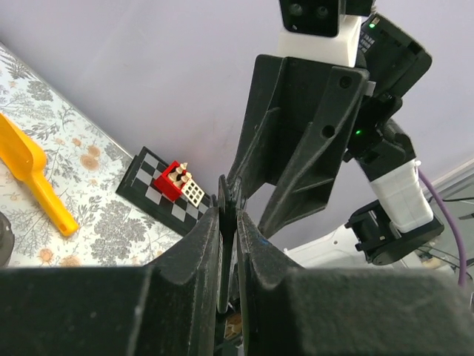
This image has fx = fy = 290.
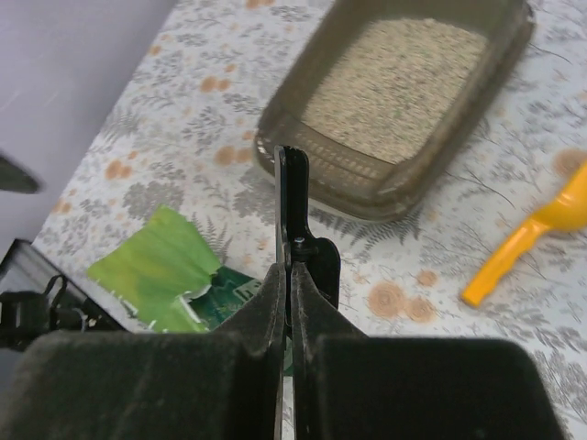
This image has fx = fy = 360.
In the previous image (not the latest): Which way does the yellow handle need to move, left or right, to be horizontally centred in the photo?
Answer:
right
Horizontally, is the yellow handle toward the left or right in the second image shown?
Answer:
right
